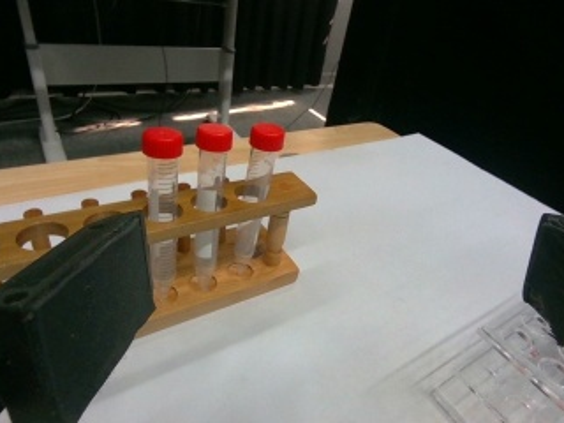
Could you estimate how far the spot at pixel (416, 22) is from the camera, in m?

1.320 m

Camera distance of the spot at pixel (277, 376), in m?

0.247 m

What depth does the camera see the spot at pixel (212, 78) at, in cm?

179.6 cm

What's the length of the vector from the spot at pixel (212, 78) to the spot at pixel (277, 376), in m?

1.740 m

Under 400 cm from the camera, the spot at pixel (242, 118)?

Yep

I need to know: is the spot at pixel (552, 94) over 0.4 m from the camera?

Yep

